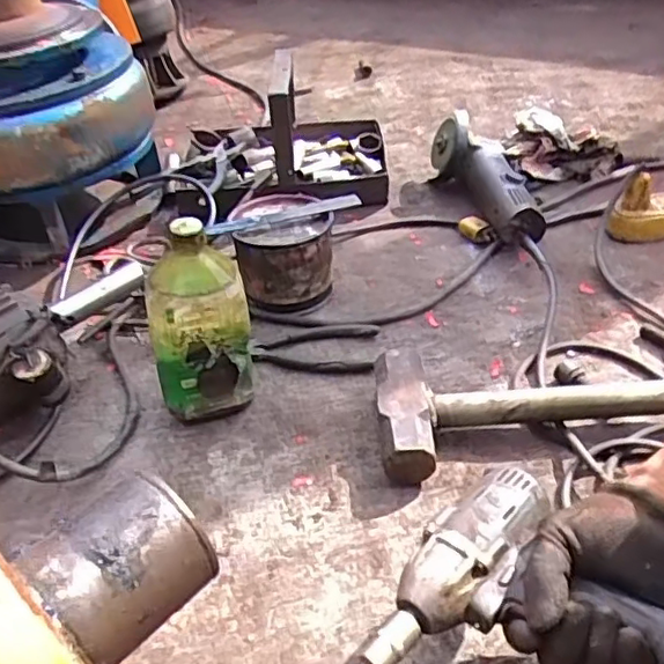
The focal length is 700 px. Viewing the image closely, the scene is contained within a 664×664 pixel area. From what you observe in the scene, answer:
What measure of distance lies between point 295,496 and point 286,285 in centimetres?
26.9

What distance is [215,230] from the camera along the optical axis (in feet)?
2.606

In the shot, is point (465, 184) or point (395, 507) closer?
point (395, 507)

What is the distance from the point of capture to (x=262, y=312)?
84.7cm

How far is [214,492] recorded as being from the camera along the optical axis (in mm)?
653

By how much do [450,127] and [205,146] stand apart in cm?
37.5

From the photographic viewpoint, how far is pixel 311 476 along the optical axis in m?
0.660

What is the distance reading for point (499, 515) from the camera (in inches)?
18.72

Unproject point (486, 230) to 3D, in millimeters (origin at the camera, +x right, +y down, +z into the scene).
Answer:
(206, -135, 929)

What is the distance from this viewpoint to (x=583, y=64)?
1.347 meters

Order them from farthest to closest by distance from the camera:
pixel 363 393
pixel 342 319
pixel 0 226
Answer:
pixel 0 226, pixel 342 319, pixel 363 393

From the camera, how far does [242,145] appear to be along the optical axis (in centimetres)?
110.3

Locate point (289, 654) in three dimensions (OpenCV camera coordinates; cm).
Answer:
(-3.2, 24.4, 52.8)

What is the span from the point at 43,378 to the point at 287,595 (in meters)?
0.327

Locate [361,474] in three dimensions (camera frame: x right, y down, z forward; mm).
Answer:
(28, 135, 656)

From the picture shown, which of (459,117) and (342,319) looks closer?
(342,319)

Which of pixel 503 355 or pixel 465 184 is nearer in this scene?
pixel 503 355

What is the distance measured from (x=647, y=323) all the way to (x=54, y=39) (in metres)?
0.823

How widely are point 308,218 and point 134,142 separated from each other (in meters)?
0.313

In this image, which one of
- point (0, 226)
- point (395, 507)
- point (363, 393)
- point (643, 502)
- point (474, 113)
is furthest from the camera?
point (474, 113)

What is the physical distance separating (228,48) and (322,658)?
1.491 m

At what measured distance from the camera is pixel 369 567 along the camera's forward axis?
1.901 ft

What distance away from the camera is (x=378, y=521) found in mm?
617
